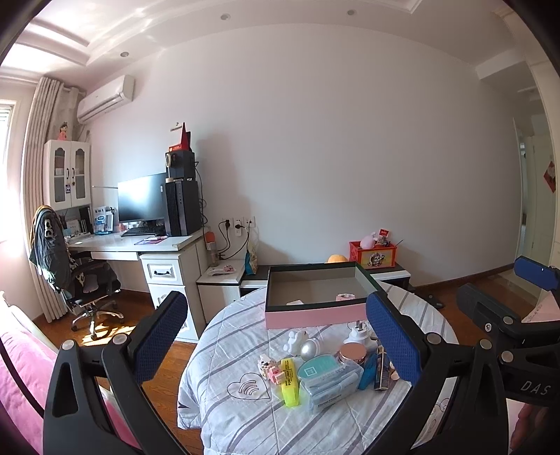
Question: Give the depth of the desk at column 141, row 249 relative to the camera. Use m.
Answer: ~1.16 metres.

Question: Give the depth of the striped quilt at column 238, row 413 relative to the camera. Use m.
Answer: ~0.22 metres.

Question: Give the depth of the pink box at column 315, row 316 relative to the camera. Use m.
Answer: ~0.44 metres.

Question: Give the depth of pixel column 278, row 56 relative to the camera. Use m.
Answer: ~1.40 metres.

